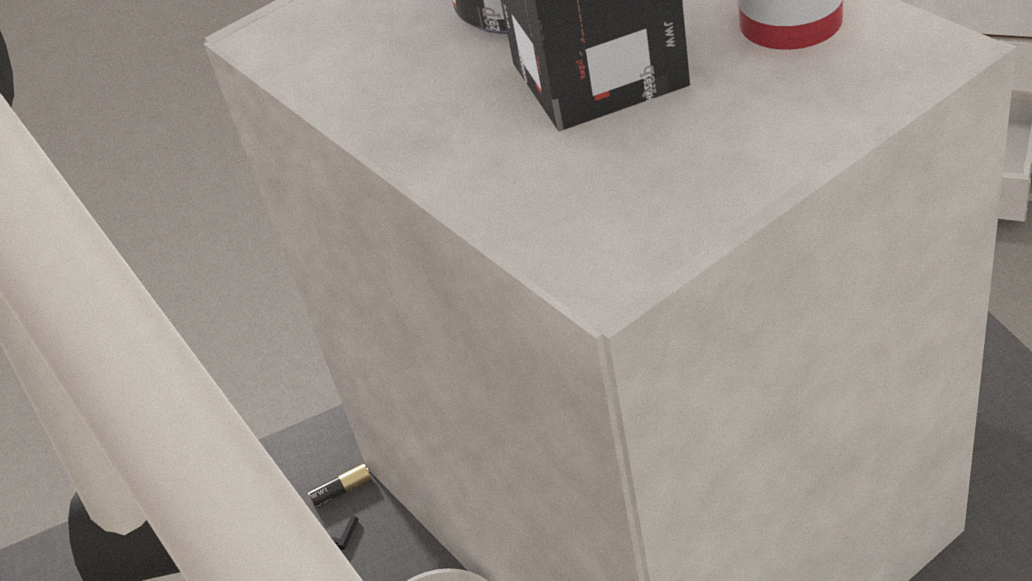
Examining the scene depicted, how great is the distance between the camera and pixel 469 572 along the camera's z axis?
37.94 inches

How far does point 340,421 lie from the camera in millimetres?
1136

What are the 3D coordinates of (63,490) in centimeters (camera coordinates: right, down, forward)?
(-76.0, 33.6, 224.0)

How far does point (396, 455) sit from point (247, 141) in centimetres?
26.9

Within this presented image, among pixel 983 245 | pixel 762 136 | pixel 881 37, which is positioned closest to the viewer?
pixel 762 136

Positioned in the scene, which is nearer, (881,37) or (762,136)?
(762,136)

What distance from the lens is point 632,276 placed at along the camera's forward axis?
0.603 meters

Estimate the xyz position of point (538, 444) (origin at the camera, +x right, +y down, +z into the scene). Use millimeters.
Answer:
(12, 83, 717)

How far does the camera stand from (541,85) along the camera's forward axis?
68.9 cm

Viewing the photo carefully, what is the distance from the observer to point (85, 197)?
9.308ft

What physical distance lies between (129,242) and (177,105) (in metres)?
0.470

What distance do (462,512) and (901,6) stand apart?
44.2 cm

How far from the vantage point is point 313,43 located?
0.791m

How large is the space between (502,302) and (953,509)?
1.454 feet

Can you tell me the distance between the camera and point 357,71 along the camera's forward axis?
0.762 m

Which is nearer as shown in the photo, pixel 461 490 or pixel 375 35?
pixel 375 35

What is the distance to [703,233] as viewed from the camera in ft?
2.020
